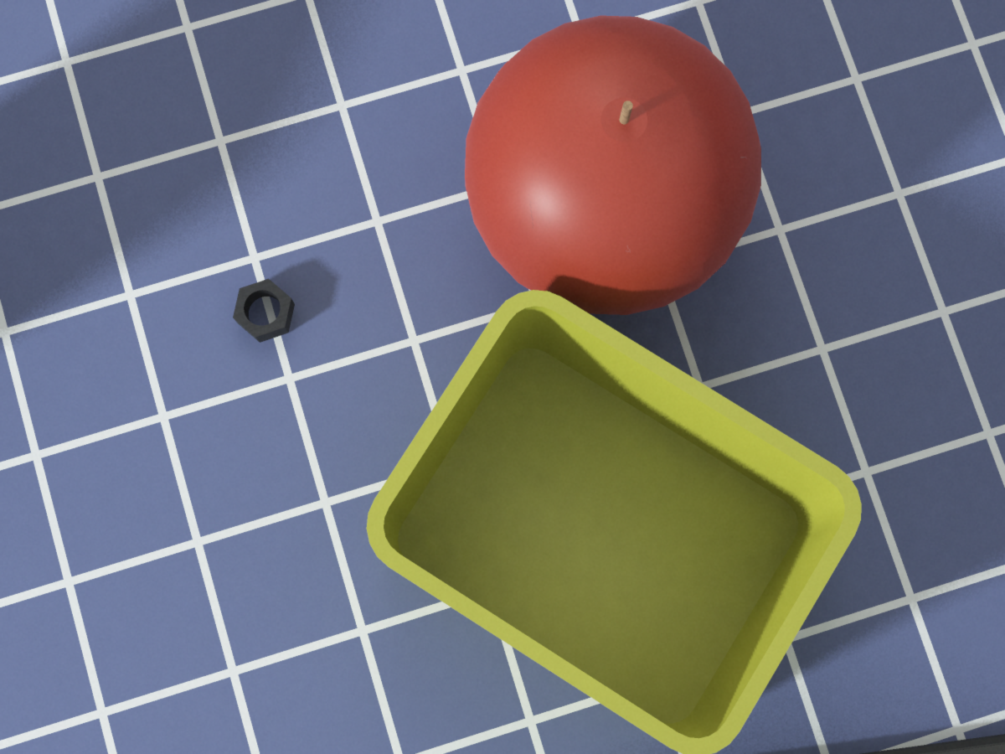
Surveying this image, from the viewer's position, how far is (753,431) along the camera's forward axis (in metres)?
0.37

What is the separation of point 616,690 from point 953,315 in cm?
15.5

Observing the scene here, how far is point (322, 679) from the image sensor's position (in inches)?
16.51

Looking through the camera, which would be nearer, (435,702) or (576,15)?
(435,702)

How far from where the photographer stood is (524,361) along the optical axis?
43.3 centimetres

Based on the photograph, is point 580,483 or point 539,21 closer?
point 580,483

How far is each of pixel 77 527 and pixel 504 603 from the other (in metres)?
0.13

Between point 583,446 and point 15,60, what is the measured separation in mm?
218

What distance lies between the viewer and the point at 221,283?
440mm

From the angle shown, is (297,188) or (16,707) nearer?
(16,707)

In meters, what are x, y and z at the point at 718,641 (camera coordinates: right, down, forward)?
(0.063, 0.078, 0.419)

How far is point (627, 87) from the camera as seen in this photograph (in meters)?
0.37

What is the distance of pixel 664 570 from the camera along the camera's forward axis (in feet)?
1.39

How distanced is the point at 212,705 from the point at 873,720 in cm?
19.4

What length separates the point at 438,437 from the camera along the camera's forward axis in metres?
0.38

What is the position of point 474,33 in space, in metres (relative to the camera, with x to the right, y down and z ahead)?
(-0.009, -0.110, 0.455)

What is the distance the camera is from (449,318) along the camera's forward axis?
0.44m

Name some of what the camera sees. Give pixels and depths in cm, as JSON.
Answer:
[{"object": "bin", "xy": [615, 521], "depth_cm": 42.5}]
